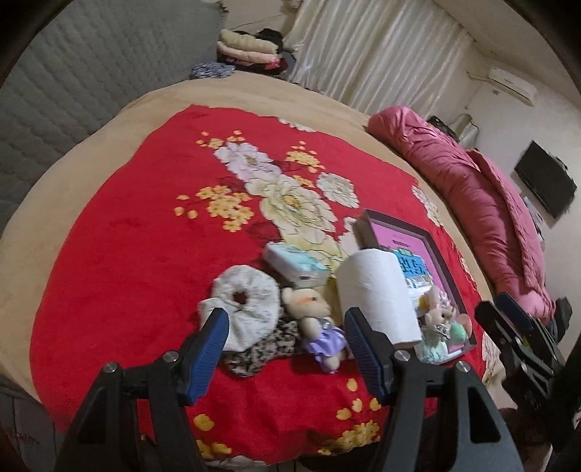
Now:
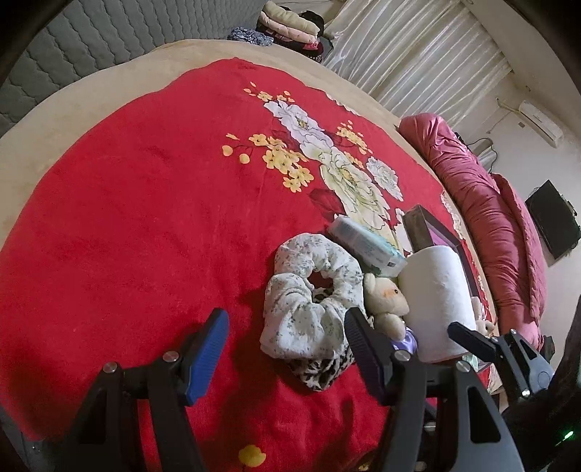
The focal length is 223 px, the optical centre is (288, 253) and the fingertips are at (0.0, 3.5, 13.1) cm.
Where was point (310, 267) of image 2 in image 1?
[228, 292]
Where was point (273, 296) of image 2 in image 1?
[201, 313]
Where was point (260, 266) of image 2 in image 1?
[202, 294]
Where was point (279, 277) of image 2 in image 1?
[205, 301]
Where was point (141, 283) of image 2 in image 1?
[126, 316]
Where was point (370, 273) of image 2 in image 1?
[288, 287]
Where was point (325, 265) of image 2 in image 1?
[243, 288]
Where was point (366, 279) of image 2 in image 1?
[283, 292]
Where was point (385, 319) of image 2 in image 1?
[303, 322]
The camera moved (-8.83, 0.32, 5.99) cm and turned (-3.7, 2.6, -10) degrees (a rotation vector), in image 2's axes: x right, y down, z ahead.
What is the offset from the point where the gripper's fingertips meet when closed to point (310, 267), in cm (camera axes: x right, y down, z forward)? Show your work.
Same point in image 1: (228, 292)
Lens distortion: small
Without the rotation = (228, 292) rotated by (3.7, -2.6, 10) degrees = (213, 266)
Parallax in x = 213 - 310 = -97 px
Pixels from centre = 213 - 288 = -75 px
Depth = (focal length * move right - pixels from centre * move ahead) / parallax = (223 * (-8.83) - (-75) * 5.99) / (-97) = (-1969.09 - (-449.25)) / (-97) = -1519.84 / (-97) = 15.7 cm
Right of the camera = (x - centre x) * depth / focal length = (310 - 288) * 15.7 / 223 = 1.5 cm
Down from the camera = (y - centre y) * depth / focal length = (267 - 253) * 15.7 / 223 = 1.0 cm
Offset = (right, down, depth) - fingertips = (1.5, 1.0, 15.7) - (0.0, 3.5, 13.1) = (1.5, -2.5, 2.6) cm
Between the fingers? no
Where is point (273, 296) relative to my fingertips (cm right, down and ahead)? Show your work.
Same point in image 1: (201, 313)
Lens distortion: too large to triangulate
Depth by eye: about 12.9 cm
Right of the camera = (x - centre x) * depth / focal length = (273 - 288) * 12.9 / 223 = -0.9 cm
Down from the camera = (y - centre y) * depth / focal length = (296 - 253) * 12.9 / 223 = 2.5 cm
Offset = (right, down, depth) - fingertips = (-0.9, 2.5, 12.9) - (0.0, 3.5, 13.1) = (-0.9, -1.0, -0.2) cm
Between the fingers? yes
